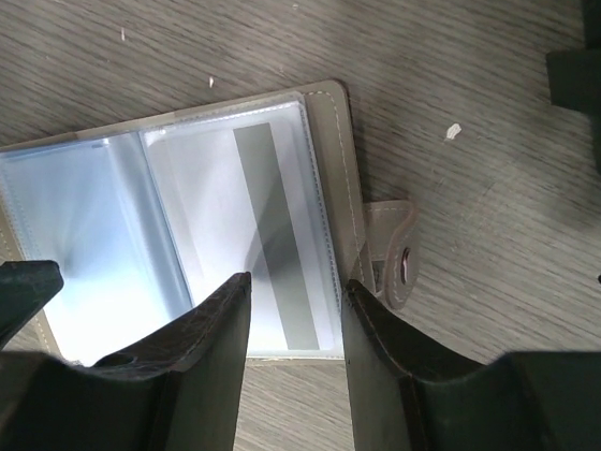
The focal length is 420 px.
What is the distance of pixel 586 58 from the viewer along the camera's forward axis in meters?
0.10

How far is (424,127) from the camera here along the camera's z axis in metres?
0.13

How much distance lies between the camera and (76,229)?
0.17 m

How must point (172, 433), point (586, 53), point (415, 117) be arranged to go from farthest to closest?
1. point (415, 117)
2. point (586, 53)
3. point (172, 433)

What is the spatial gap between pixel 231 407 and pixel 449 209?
3.53 inches

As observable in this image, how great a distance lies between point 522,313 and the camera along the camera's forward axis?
14.3 cm

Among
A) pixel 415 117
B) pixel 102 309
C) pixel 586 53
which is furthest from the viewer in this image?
pixel 102 309

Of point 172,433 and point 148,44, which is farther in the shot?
point 148,44

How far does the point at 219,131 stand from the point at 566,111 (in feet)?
0.34

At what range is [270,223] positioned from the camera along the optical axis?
5.73 inches

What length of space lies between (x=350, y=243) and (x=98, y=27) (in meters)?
0.11

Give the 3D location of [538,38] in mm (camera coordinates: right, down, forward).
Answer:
(66, -52, 116)

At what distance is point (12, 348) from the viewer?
0.690ft

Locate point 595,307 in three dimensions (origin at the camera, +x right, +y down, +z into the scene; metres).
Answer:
(0.097, 0.027, 0.136)

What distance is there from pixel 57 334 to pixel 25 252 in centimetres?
4.2

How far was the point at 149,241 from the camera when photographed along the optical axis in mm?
161

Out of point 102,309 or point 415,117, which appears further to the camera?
point 102,309

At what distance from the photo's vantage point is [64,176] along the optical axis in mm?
160

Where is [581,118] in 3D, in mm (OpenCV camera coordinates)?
(80, -31, 120)

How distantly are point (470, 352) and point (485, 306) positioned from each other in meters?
0.02

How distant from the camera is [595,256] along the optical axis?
0.13 m

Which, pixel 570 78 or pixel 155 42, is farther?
pixel 155 42

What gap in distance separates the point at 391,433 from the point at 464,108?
97 mm
